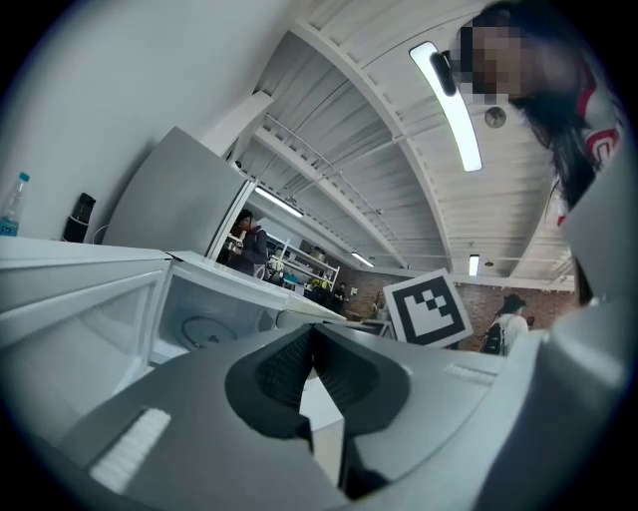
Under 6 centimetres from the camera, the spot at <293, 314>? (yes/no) no
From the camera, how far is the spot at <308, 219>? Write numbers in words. three hundred ninety-two centimetres
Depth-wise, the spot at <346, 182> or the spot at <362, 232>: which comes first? the spot at <346, 182>
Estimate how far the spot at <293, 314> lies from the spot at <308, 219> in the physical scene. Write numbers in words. three hundred ninety-one centimetres
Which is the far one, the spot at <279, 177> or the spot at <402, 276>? the spot at <402, 276>
